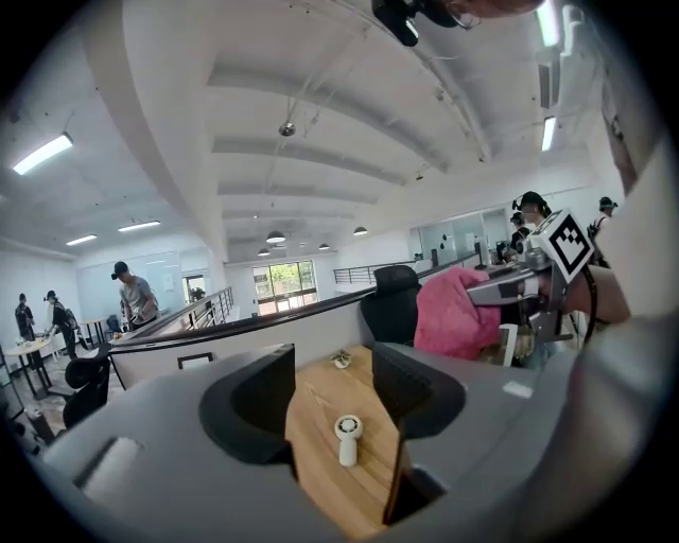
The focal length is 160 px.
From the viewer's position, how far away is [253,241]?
5.93 metres

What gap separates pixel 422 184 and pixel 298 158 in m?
3.92

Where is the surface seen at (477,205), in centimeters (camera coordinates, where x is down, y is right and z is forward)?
(-174.3, 393.4, 339.2)

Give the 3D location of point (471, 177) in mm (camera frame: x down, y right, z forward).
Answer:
(-2539, 3806, 3319)

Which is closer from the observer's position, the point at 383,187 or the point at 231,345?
the point at 231,345

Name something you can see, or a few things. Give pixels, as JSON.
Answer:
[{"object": "strip lights", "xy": [42, 154]}]

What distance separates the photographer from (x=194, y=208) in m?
1.67

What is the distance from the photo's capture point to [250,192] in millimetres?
3759

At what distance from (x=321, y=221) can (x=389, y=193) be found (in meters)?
2.85

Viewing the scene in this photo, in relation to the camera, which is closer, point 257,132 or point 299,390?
point 299,390

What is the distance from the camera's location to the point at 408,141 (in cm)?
272.6

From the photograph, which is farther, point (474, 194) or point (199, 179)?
point (474, 194)

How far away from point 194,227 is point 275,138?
2.15 m

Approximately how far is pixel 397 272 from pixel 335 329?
1.784ft

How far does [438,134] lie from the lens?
8.061ft

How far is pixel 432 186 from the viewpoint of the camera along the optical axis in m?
4.26

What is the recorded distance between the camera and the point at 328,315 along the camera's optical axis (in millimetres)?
826

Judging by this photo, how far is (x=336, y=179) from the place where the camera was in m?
4.35
